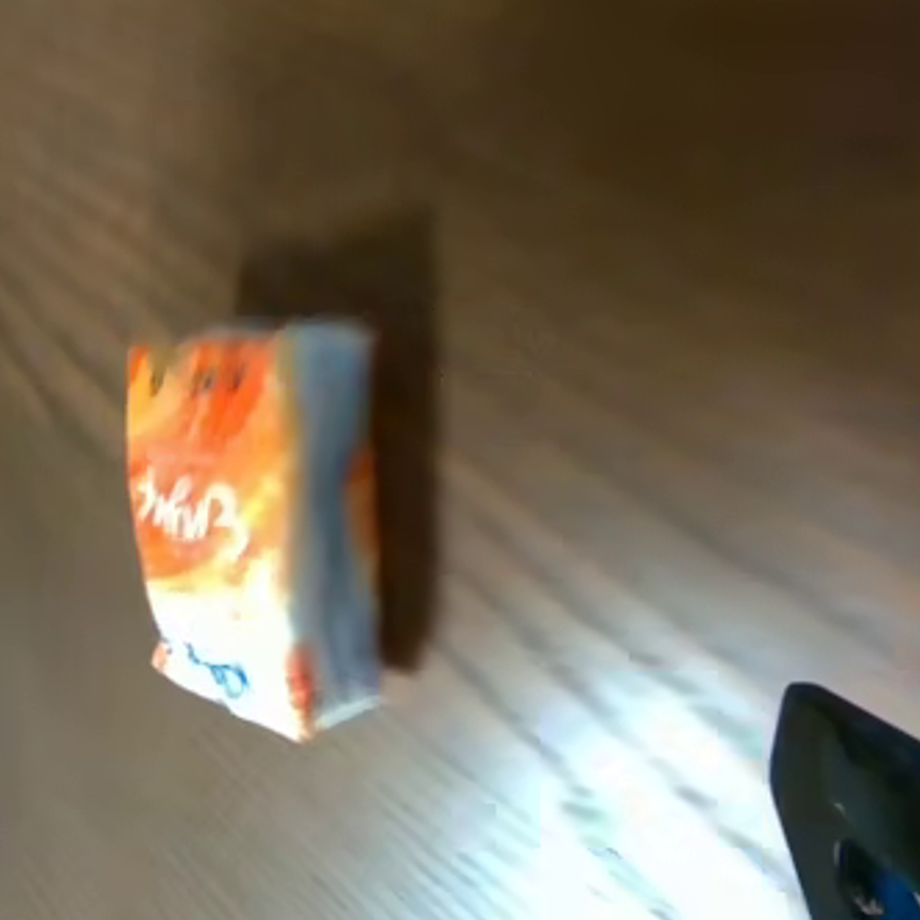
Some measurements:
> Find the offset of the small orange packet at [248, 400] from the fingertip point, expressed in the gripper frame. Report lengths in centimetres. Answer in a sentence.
Your fingertips get to the small orange packet at [248, 400] if you move the hand 1.8 cm left, 1.7 cm up and 7.0 cm forward.
